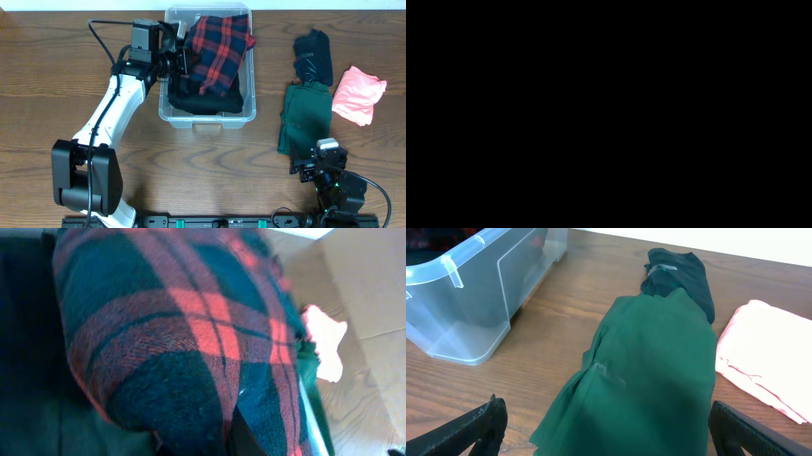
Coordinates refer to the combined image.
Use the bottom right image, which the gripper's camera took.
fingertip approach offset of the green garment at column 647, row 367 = 0.12 m.
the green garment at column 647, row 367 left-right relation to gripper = Right.
